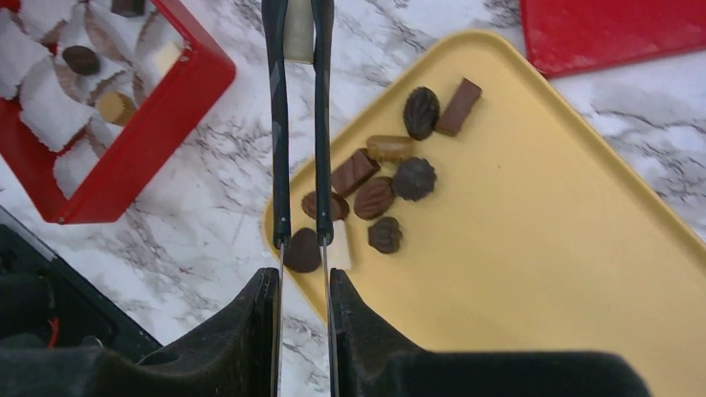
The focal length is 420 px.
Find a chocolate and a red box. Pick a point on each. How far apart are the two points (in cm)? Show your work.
Chocolate: at (468, 92), depth ≈ 26.7 cm
Red box: at (194, 83), depth ≈ 31.9 cm
Offset across the image ≈ 19.4 cm
Depth offset = 31.9 - 26.7 = 5.2 cm
Total distance = √(offset across the image² + depth offset²) = √(19.4² + 5.2²) = 20.1 cm
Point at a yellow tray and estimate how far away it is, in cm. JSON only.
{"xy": [549, 260], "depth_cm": 27.1}
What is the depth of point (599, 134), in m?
0.25
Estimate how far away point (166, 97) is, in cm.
30.9
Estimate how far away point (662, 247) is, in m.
0.25
